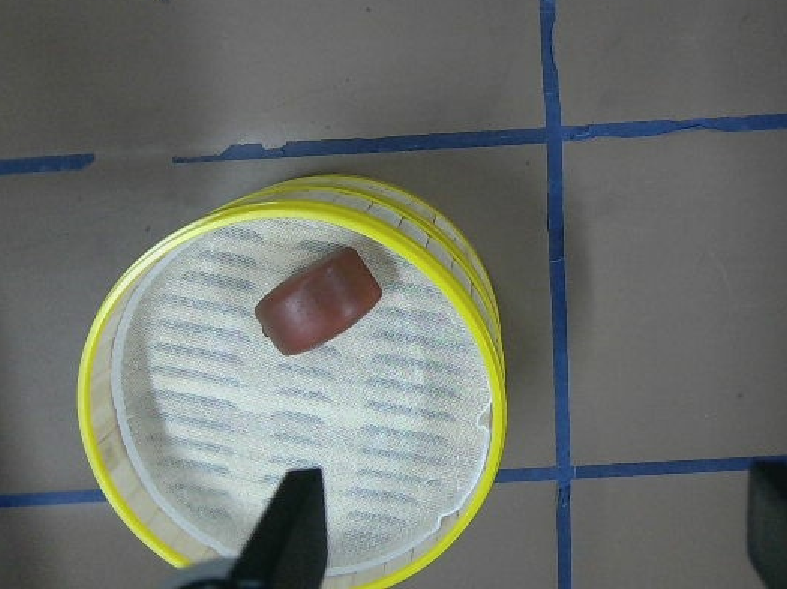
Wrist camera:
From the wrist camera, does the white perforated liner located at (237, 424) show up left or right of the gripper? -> From what I can see, left.
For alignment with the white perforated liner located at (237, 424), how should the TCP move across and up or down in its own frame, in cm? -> Shift 15.2 cm left and 8.1 cm down.
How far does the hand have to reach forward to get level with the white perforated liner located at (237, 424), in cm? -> About 23.2 cm along the axis.
